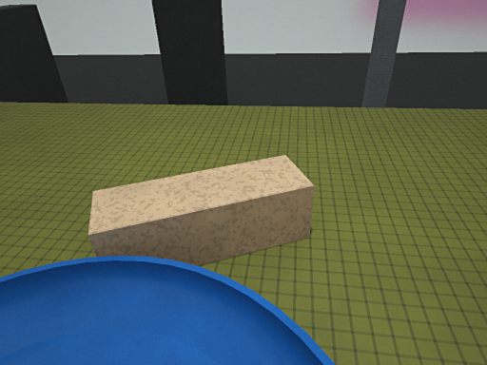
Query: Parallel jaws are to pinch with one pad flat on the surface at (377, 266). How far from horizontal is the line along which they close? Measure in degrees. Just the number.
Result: 90
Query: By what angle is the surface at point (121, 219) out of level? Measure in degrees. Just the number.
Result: 0
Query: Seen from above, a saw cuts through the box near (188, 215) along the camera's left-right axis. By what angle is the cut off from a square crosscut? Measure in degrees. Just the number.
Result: 74
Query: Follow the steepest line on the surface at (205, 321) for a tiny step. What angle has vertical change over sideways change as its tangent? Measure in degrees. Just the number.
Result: 35
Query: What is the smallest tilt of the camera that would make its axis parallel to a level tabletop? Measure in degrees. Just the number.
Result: 33
